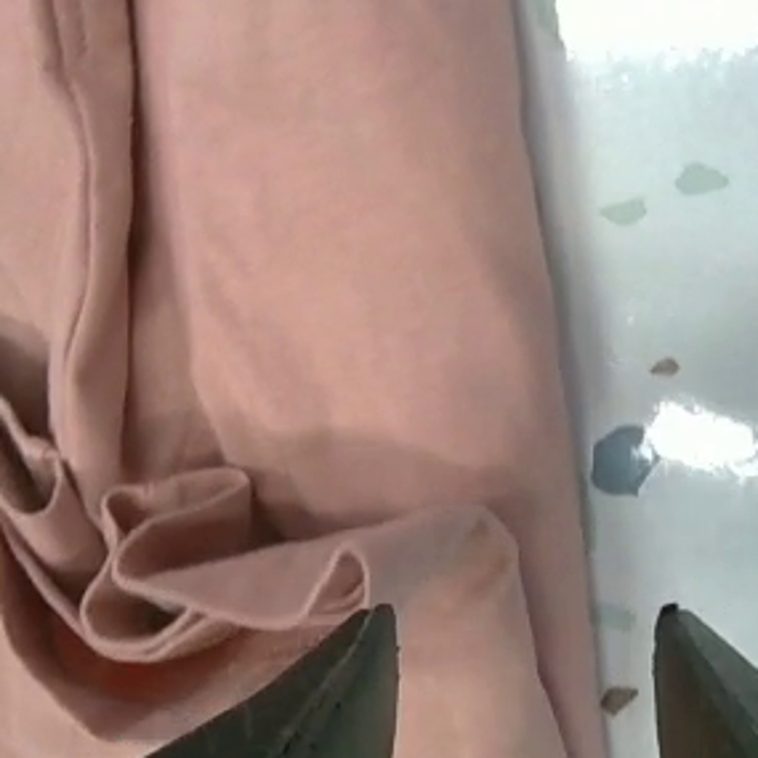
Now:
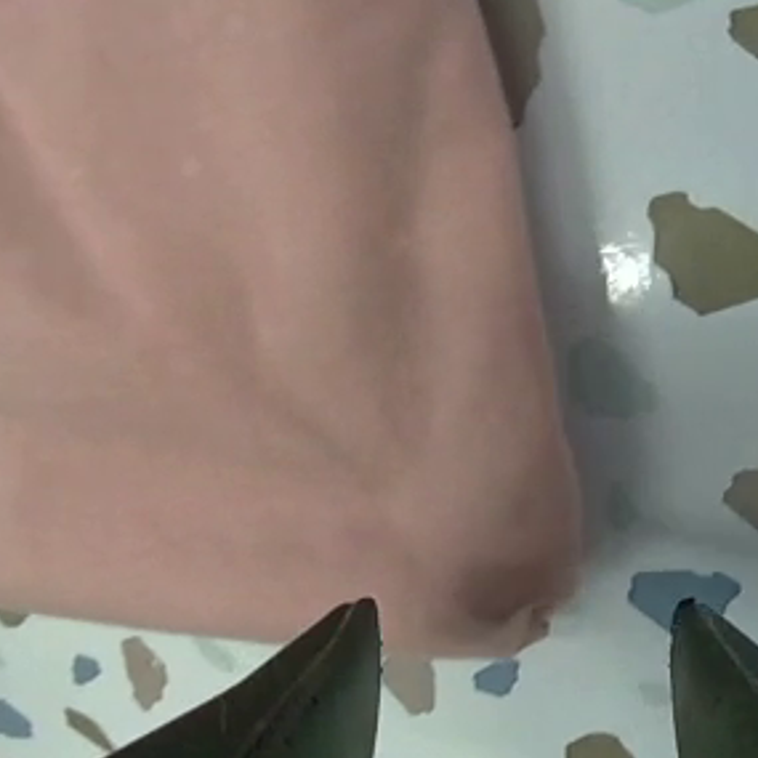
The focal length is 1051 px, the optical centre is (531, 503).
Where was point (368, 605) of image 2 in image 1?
on the gripper
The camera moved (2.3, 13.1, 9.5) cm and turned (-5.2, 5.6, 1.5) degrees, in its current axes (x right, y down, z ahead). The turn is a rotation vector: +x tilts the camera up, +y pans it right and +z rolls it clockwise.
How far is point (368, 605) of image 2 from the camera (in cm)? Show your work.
Same point in image 1: it moves with the camera, so can't triangulate
Depth by eye ~ 14.7 cm
